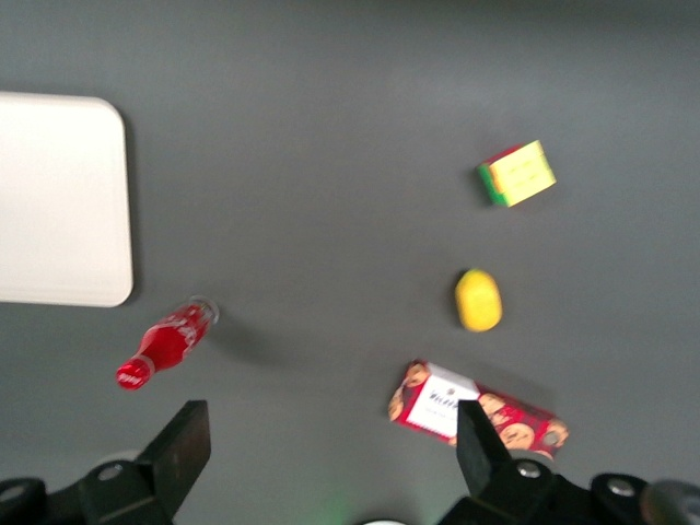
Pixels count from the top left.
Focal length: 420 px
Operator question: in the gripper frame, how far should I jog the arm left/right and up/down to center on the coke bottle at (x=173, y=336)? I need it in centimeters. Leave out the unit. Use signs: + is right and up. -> -19.8, -7.0
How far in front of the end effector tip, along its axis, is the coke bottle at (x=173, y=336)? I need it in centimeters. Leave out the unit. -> 31.3
